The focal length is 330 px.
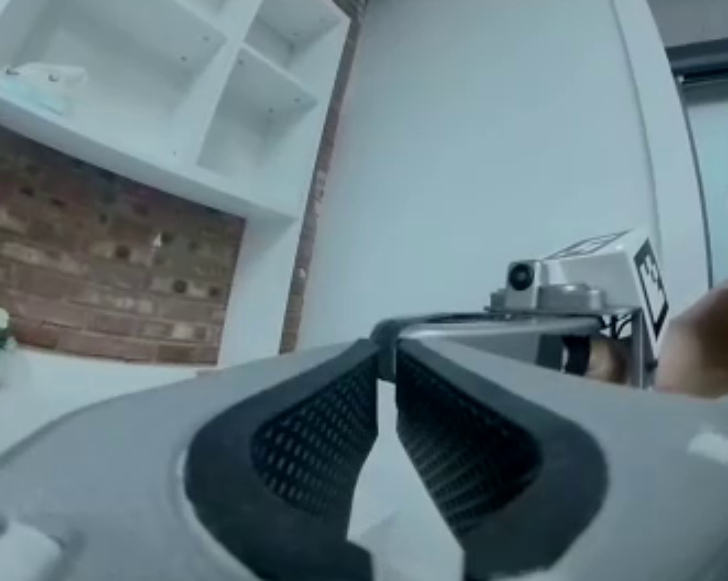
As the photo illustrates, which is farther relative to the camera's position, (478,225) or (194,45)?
(478,225)

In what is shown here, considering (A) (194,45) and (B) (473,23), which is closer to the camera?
(A) (194,45)

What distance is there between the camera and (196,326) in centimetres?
94.7

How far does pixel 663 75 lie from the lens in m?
0.498

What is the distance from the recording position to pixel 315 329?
1166mm

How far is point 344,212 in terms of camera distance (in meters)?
1.139

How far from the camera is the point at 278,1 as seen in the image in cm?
72.0

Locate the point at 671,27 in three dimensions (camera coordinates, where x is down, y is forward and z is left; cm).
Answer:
(-87.8, 66.0, -116.2)

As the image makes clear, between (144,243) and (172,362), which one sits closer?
(144,243)

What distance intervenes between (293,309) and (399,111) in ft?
2.557

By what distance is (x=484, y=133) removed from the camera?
82.5 centimetres

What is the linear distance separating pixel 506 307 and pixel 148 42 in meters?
0.933

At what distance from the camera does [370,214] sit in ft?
3.486

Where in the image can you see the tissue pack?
[42,84]

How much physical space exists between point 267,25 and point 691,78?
1438 mm

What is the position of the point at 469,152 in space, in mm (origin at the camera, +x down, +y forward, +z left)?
(-380, 855, -302)

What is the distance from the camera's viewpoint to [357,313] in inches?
41.82

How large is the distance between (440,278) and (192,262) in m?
0.687
